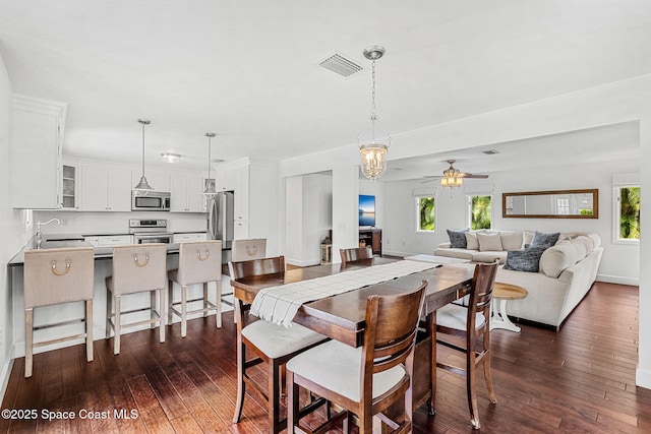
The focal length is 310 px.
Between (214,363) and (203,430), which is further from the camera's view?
(214,363)

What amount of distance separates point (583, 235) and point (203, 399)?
21.9ft

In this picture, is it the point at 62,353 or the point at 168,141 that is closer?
the point at 62,353

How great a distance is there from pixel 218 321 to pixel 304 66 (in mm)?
2828

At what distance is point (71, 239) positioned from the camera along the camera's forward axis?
4598 mm

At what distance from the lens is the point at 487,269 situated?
196 cm

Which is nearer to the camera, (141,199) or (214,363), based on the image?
(214,363)

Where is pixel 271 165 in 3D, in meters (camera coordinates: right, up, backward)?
(-1.03, 0.98, -5.97)

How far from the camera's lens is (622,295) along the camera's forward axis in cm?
501

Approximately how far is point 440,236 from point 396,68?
6.74 metres

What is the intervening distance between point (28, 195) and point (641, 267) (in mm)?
5101

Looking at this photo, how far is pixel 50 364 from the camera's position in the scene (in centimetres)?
268

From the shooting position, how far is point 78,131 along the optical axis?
4.00 metres

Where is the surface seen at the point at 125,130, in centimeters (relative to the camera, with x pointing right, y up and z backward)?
(-252, 109, -397)

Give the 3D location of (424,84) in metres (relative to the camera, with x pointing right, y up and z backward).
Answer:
(0.81, 1.09, -2.58)

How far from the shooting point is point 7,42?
193cm

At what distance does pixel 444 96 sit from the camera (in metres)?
2.81

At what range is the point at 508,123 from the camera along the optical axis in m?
3.10

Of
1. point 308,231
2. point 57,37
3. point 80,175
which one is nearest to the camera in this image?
point 57,37

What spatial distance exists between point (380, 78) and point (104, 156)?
5267mm

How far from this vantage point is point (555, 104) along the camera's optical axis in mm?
2812

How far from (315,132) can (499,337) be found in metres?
3.16

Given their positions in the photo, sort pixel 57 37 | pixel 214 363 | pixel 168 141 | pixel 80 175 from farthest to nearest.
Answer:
1. pixel 80 175
2. pixel 168 141
3. pixel 214 363
4. pixel 57 37
